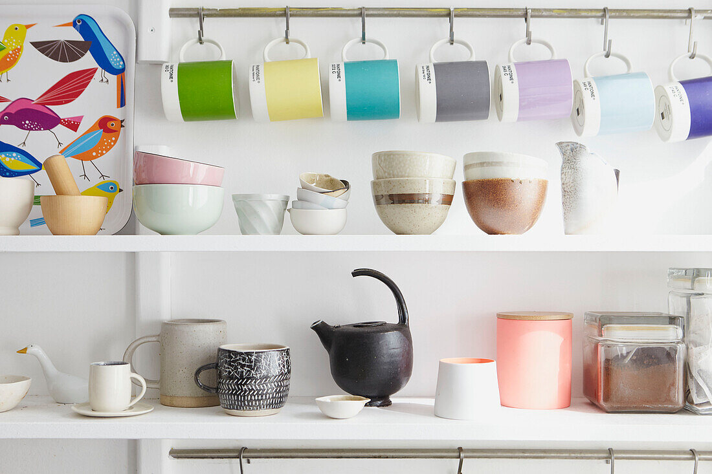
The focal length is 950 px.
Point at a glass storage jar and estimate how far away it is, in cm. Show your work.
Position in the image: (634, 361)
Opposite edges: (584, 321), (684, 398)
Apparent size = √((684 - 584)² + (398 - 321)²) = 126 px
Real size ≈ 16.6 cm
Distance = focal length · real size / apparent size = 950 · 16.6 / 126 = 125.2 cm
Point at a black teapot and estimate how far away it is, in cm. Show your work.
Position in the image: (371, 351)
Opposite edges: (368, 405), (374, 269)
Apparent size = √((374 - 368)² + (405 - 269)²) = 136 px
Real size ≈ 18.0 cm
Distance = focal length · real size / apparent size = 950 · 18.0 / 136 = 125.7 cm
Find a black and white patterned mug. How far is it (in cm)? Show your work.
Position in the image: (250, 377)
Opposite edges: (195, 382), (290, 374)
Apparent size = √((290 - 195)² + (382 - 374)²) = 95 px
Real size ≈ 12.3 cm
Distance = focal length · real size / apparent size = 950 · 12.3 / 95 = 123.0 cm
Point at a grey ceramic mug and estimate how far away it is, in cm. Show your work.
Position in the image: (183, 359)
Opposite edges: (170, 405), (194, 319)
Apparent size = √((194 - 170)² + (405 - 319)²) = 89 px
Real size ≈ 12.2 cm
Distance = focal length · real size / apparent size = 950 · 12.2 / 89 = 130.2 cm
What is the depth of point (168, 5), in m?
1.373
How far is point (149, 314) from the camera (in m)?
1.358
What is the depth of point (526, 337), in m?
1.277
